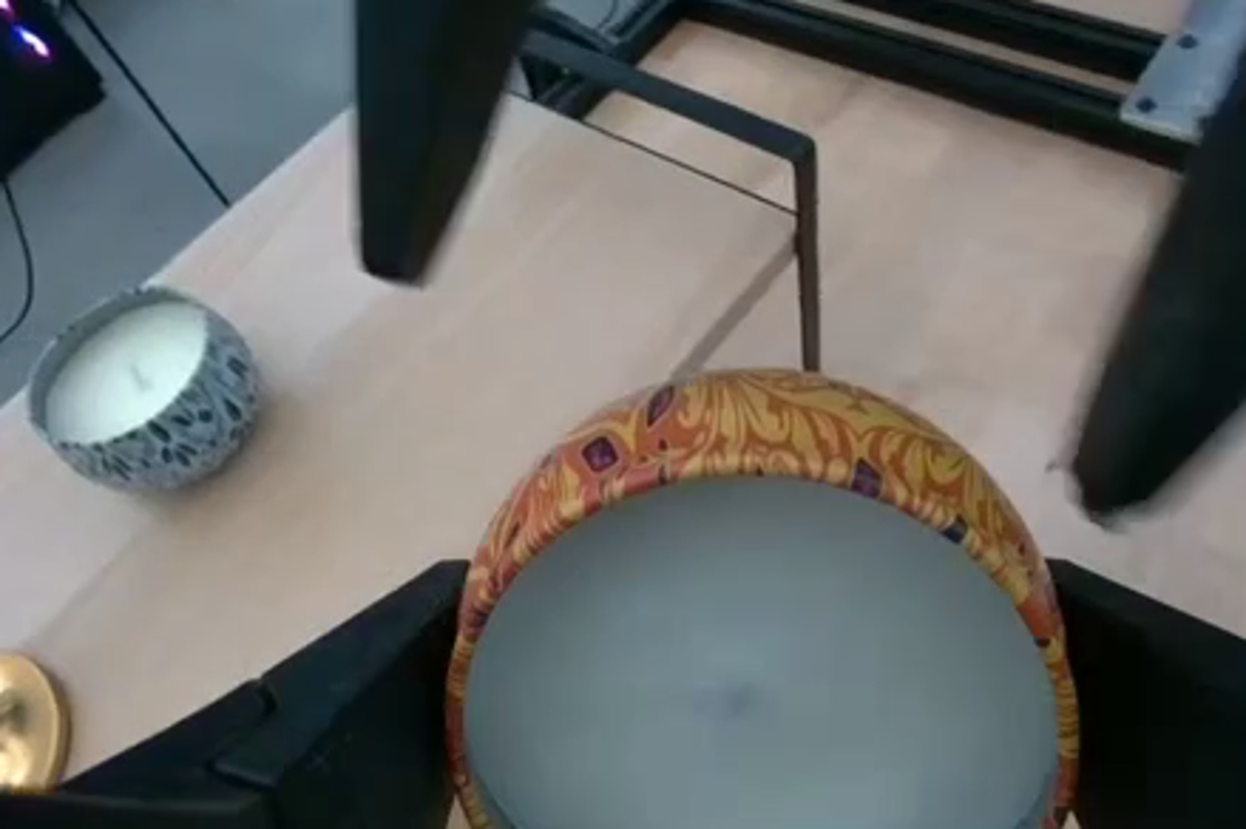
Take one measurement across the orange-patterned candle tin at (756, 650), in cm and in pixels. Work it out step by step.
True size ≈ 5.7 cm
Endpoints: (455, 650), (1065, 650)
Apparent size = 1065 - 455 = 610 px
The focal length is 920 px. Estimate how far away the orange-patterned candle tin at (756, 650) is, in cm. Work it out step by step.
Depth = focal length × true size / apparent size = 920 × 5.7 / 610 = 8.6 cm
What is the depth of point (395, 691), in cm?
8.0
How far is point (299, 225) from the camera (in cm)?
34.1
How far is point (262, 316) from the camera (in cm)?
32.1
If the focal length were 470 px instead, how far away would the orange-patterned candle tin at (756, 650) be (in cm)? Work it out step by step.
Depth = focal length × true size / apparent size = 470 × 5.7 / 610 = 4.4 cm
